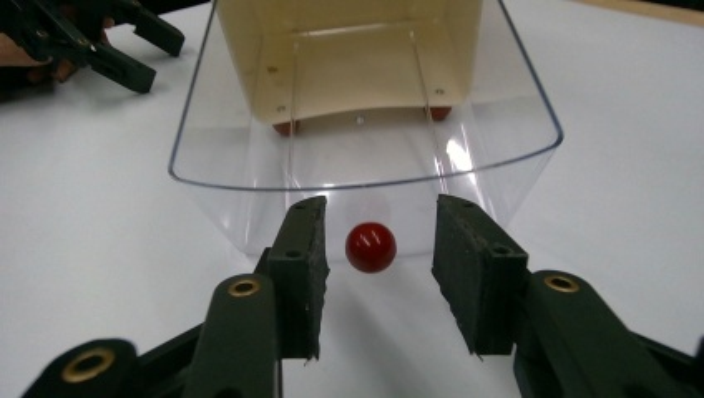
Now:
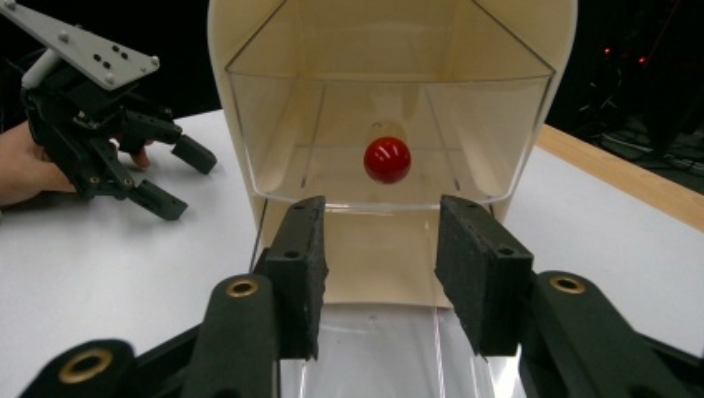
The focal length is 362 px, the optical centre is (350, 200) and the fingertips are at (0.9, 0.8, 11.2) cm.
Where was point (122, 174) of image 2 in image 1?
[74, 34]
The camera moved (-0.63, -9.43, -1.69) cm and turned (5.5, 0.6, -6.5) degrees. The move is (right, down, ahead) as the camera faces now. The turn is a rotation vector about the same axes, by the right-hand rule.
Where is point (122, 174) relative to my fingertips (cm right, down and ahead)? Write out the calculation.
Same point in image 1: (74, 34)
Lens distortion: small
With the camera's turn undone = (74, 34) rotated by (-5.5, -0.6, 6.5) degrees = (98, 44)
Disparity in y = 44 - 174 = -130 px
Pixels from centre = 44 - 200 = -156 px
Depth = (focal length × move down - pixels from centre × move ahead) / disparity = (362 × (-9.43) - (-156) × (-1.69)) / (-130) = (-3413.66 - 263.64) / (-130) = -3677.3 / (-130) = 28.3 cm
Right of the camera ≈ -18.1 cm
Down from the camera ≈ -2.0 cm
From the fingertips = (right, down, depth) - fingertips = (-18.1, -2.0, 28.3) - (0.9, 0.8, 11.2) = (-19.0, -2.8, 17.1) cm
Between the fingers? no
